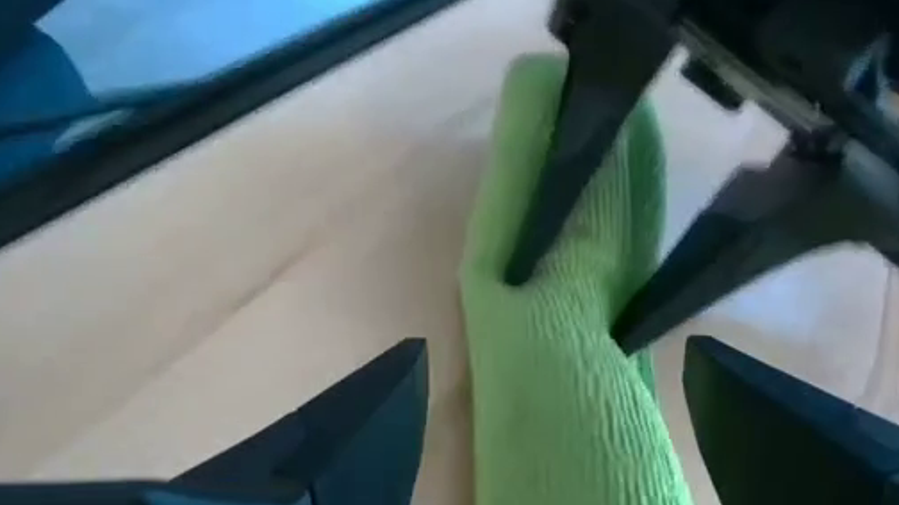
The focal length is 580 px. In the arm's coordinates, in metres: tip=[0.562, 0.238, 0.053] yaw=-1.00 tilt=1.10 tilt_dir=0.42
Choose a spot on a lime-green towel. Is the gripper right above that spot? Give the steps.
Lime-green towel: pixel (552, 359)
Where the gripper would land: (496, 453)
Gap right in the image ≈ 0.010 m
Gap up in the image ≈ 0.020 m
Image right, in the arm's axes = (cos(yaw), sin(yaw)) = (cos(-1.00), sin(-1.00)) = (0.540, -0.841)
Image up, in the arm's axes = (-sin(yaw), cos(yaw)) = (0.841, 0.540)
Move = gap right × image right + gap up × image up = 0.010 × (0.540, -0.841) + 0.020 × (0.841, 0.540) = (0.022, 0.002) m
Goal = tip + move = (0.562, 0.238) + (0.022, 0.002) = (0.584, 0.240) m
Length of the move = √(0.022² + 0.002²) = 0.022 m
Lined up (within 0.02 m)? 0.022 ≥ 0.02, so no
